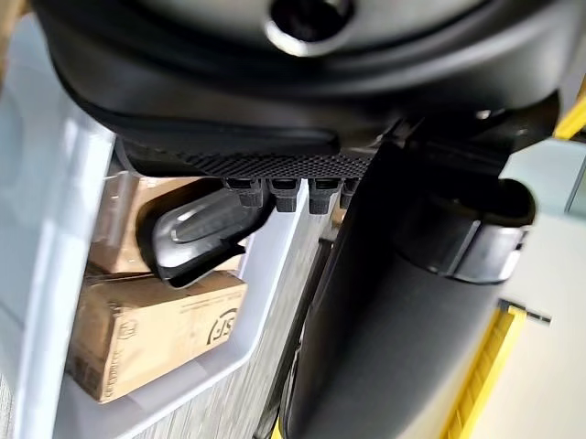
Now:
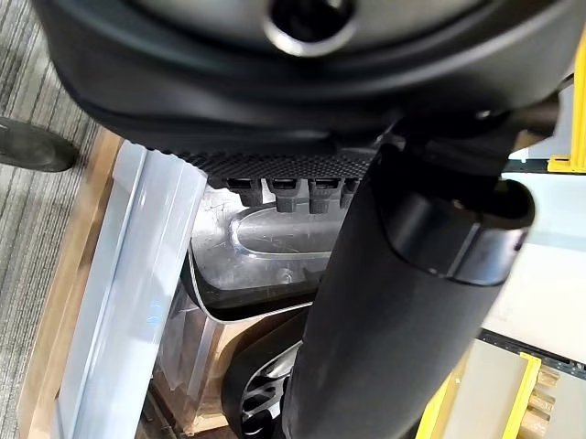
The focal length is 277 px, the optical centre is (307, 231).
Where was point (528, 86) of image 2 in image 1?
on the gripper
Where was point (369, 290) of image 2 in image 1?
on the gripper
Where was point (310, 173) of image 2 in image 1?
on the gripper
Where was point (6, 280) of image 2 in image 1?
out of view
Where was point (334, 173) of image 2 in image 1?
on the gripper
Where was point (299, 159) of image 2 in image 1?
on the gripper
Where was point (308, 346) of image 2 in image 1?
on the gripper
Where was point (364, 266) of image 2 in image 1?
on the gripper
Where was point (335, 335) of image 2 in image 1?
on the gripper
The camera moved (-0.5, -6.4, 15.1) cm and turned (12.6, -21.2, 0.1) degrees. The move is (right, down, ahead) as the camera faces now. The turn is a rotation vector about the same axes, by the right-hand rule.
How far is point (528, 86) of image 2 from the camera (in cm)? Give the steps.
In image 1: it moves with the camera, so can't triangulate
Estimated depth: about 4.6 cm
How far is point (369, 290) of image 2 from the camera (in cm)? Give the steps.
In image 1: it moves with the camera, so can't triangulate
Estimated depth: about 6.3 cm
